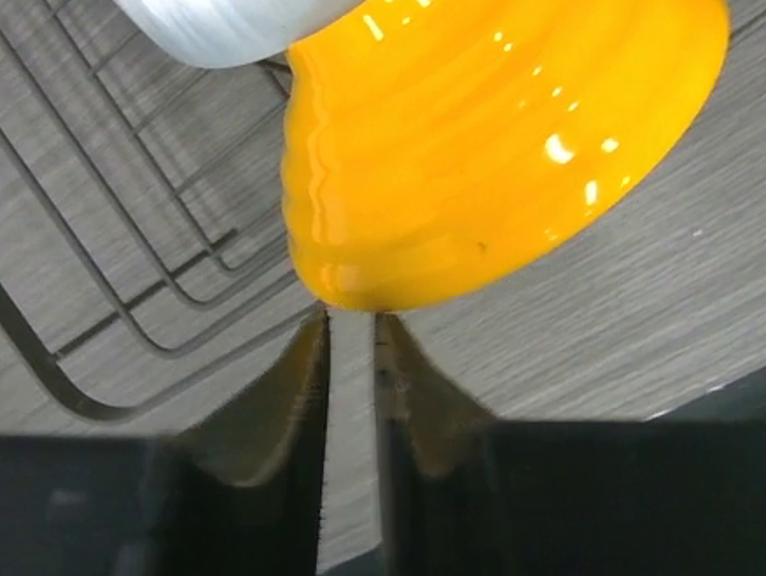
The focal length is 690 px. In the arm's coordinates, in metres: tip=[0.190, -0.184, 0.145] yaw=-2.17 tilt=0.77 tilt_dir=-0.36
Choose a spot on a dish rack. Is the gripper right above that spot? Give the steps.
Dish rack: at (214, 270)
Where the gripper would land: (363, 321)
Error right in the picture ≈ -0.097 m
Error up in the picture ≈ -0.014 m, after correcting for the viewing angle (in raw pixels, the point is above the landing spot)
Picture right, in the arm's axes = (cos(yaw), sin(yaw)) = (cos(-2.17), sin(-2.17)) = (-0.564, -0.826)
Picture up, in the arm's axes = (-sin(yaw), cos(yaw)) = (0.826, -0.564)
Move = error right × picture right + error up × picture up = -0.097 × (-0.564, -0.826) + (-0.014) × (0.826, -0.564) = (0.043, 0.088) m
New position = tip + move = (0.190, -0.184) + (0.043, 0.088) = (0.233, -0.096) m
Distance to move = √(0.043² + 0.088²) = 0.098 m
Lined up (within 0.02 m)? 0.098 ≥ 0.02, so no
